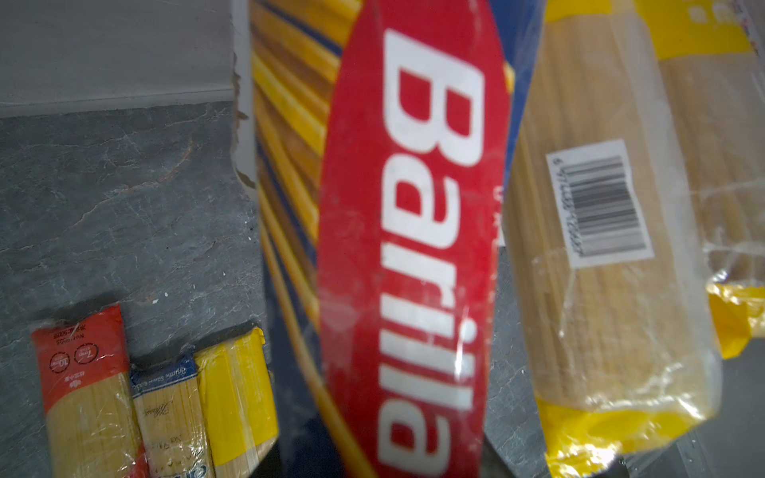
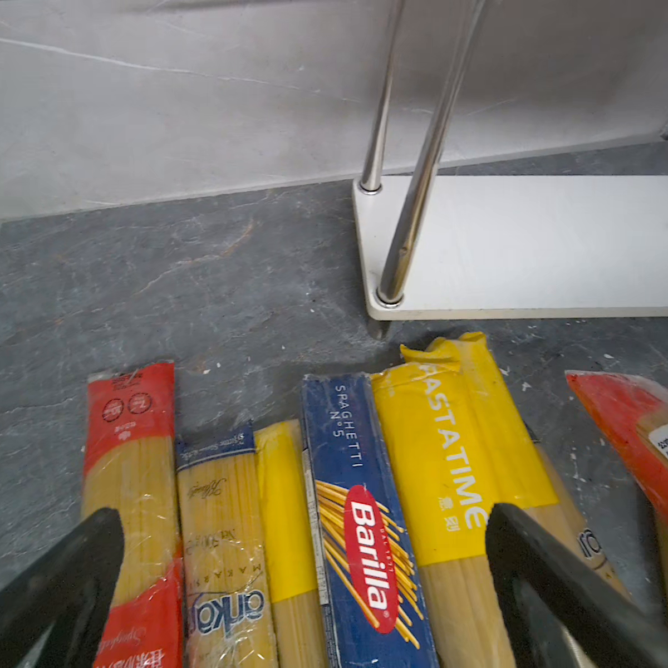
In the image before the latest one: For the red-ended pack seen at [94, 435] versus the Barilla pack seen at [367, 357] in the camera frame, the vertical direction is down.
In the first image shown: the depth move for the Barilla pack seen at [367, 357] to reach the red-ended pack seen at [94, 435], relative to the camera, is farther
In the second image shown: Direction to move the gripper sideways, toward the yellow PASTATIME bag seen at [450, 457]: right.
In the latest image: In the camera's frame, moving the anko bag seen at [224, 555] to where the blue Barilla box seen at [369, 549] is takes 4 inches right, 1 inch up and 1 inch back.
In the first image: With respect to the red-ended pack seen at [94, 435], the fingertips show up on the right side of the frame.
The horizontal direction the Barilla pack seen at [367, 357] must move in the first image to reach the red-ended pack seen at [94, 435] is left.
